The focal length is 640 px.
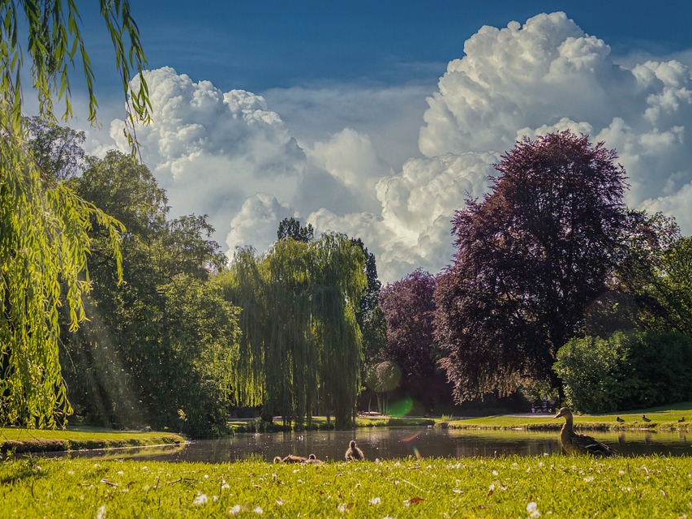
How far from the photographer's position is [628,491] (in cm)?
626

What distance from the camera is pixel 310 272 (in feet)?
107

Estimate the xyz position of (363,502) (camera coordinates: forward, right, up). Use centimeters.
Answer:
(574, 15, -217)

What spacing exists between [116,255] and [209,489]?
3224mm

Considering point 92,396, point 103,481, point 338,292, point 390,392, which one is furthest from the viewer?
point 390,392

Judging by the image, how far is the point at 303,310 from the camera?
3105cm

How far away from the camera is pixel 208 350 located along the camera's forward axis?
27.8m

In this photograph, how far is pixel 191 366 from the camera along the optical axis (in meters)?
26.8

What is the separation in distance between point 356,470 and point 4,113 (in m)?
6.31

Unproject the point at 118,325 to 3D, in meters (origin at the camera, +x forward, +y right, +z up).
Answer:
(27.52, -9.76, -2.84)

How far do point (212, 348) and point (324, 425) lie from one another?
8.37 meters

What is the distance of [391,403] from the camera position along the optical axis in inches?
2446

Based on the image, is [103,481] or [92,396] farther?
[92,396]

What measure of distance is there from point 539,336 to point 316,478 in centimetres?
2623

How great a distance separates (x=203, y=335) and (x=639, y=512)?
2501 cm

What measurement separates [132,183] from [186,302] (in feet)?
22.5

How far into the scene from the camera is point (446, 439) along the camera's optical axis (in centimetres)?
2288

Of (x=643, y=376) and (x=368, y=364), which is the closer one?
(x=643, y=376)

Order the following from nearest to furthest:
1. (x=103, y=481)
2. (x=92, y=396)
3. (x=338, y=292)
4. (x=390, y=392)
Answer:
(x=103, y=481) < (x=92, y=396) < (x=338, y=292) < (x=390, y=392)

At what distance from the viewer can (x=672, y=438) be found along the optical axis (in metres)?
18.6

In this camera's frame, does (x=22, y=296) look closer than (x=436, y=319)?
Yes

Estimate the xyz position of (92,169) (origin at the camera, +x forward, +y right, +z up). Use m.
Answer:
(29.45, -11.67, 4.12)

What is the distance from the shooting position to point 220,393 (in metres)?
28.5
